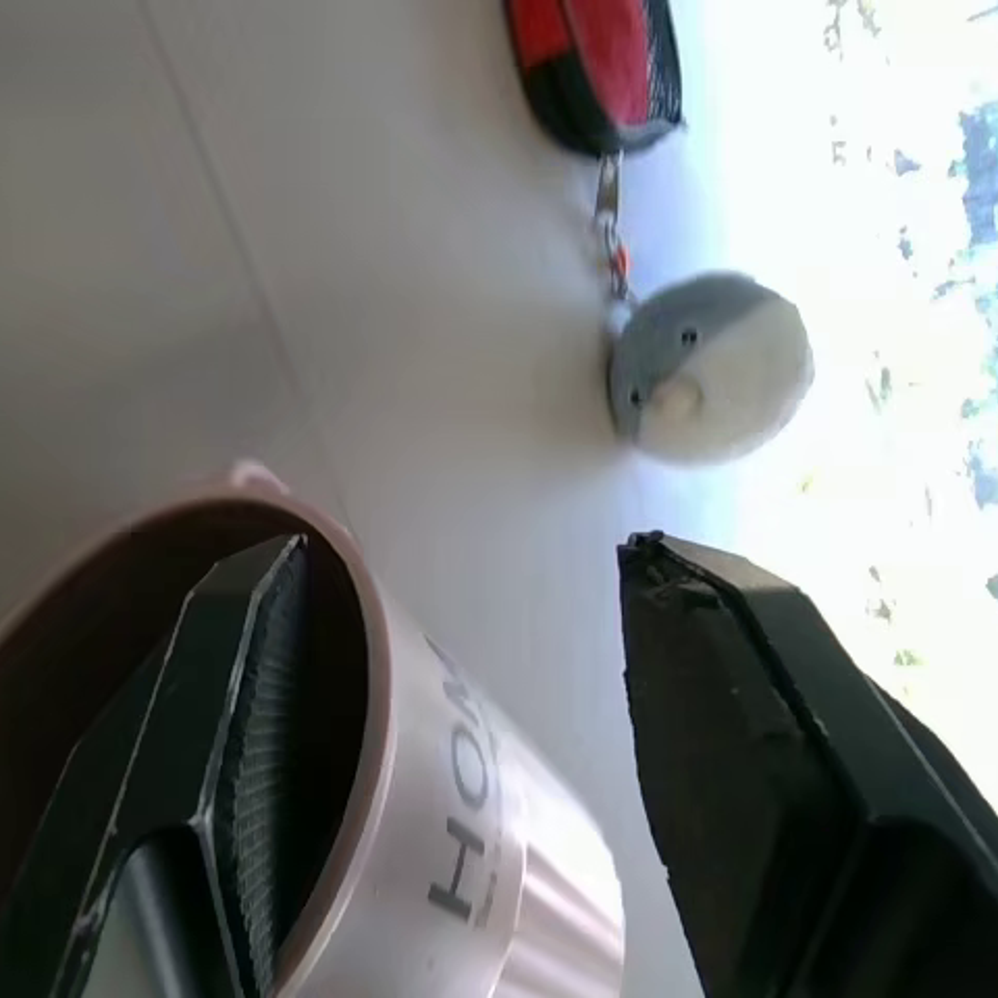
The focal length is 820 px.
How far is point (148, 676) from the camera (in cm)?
7.2
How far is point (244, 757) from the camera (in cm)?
7.0
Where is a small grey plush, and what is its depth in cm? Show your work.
Location: (710, 358)
Edge pixels: (612, 401), (806, 336)
Apparent span = sqrt((806 - 612)**2 + (401 - 336)**2) = 205 px
Real span ~ 7.6 cm
Depth = focal length * real span / apparent span = 820 * 7.6 / 205 = 30.4 cm
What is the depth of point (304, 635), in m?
0.098
